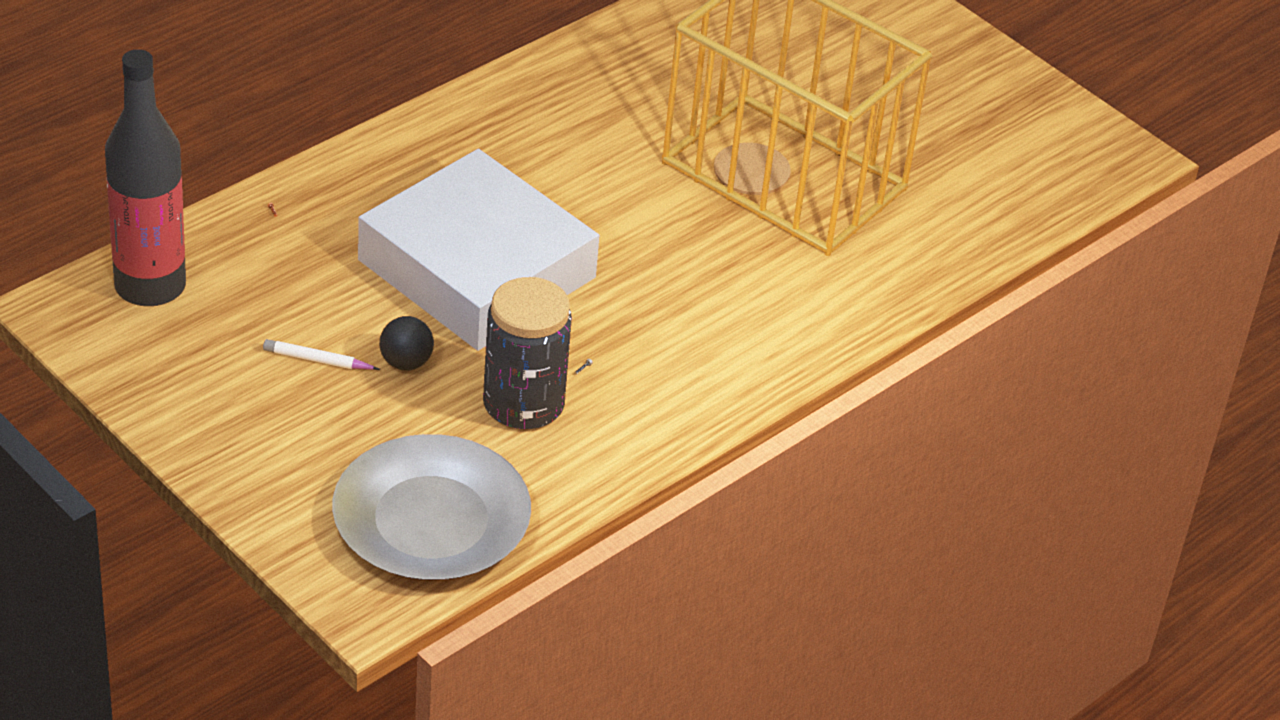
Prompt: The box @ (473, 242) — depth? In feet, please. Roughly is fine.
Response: 10

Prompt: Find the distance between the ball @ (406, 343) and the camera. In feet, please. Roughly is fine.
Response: 10

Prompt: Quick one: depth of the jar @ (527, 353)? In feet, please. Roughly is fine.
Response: 9

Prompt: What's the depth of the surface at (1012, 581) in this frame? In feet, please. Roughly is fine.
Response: 11

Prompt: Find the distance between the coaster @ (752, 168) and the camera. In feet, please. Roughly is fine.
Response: 11

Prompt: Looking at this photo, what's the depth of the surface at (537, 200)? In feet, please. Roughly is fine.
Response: 10

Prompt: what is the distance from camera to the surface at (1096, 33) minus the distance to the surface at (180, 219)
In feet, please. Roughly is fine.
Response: 6

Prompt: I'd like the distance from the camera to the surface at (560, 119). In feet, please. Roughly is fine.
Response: 11

